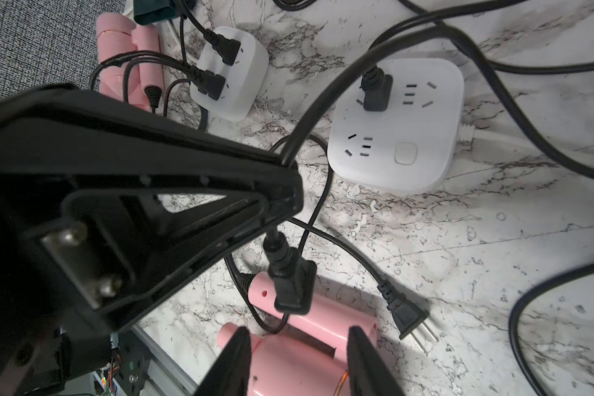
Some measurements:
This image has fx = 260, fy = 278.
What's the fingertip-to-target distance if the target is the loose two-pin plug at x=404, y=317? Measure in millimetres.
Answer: It's 139 millimeters.
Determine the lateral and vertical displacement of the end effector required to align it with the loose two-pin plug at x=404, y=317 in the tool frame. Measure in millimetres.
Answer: It's 82 millimeters to the right and 80 millimeters down.
